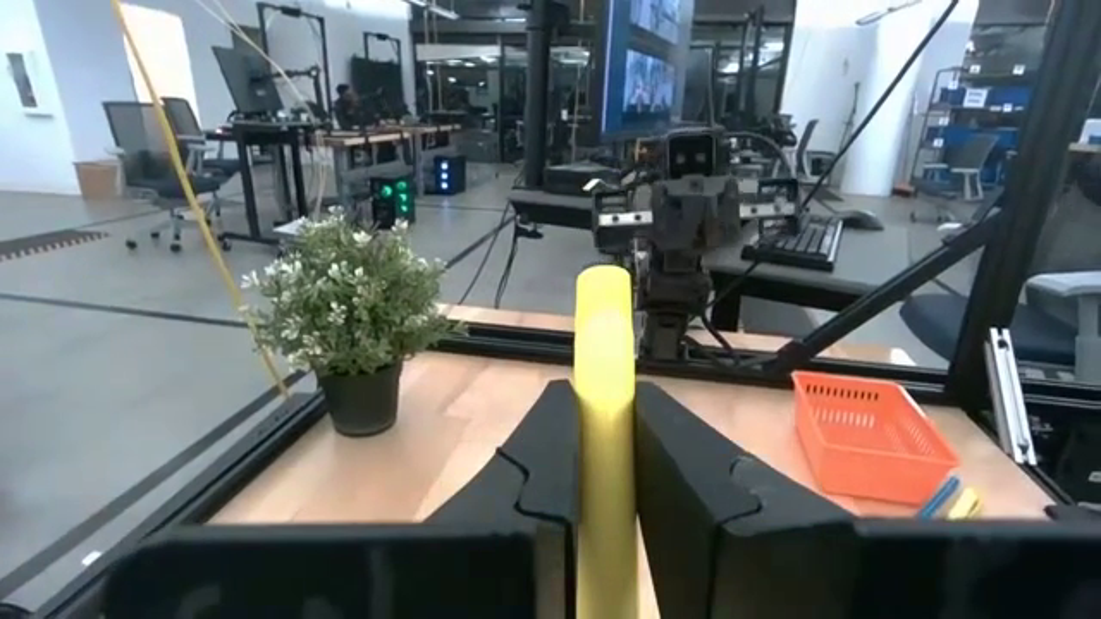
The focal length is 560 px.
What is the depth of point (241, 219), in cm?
435.9
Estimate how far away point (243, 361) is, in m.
2.587
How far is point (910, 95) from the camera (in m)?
4.672
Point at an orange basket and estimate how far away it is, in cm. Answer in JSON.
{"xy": [873, 456], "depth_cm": 48.0}
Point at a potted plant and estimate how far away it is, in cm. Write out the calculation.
Location: (350, 318)
Edge pixels: (300, 367), (420, 258)
Apparent span = √((420 - 300)² + (367 - 258)²) = 162 px
Actual span ≈ 14.2 cm
Depth = focal length × actual span / apparent span = 560 × 14.2 / 162 = 49.1 cm
